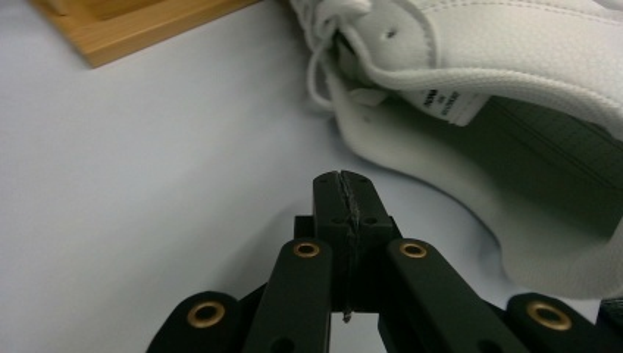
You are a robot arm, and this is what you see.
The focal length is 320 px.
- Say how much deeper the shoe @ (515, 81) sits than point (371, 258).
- 3.4 cm
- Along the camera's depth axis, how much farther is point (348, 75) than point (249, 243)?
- 4.1 cm
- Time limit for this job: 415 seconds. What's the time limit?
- The time limit is 415 seconds.
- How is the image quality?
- The picture is a little soft and grainy, but evenly lit enough to make things out.
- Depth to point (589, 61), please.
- 10.8 cm
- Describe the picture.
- A closed black gripper points at a pale surface, with a white lace-up shoe lying at the upper right and part of a light wooden object at the top left.
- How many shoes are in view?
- There is one shoe in view.
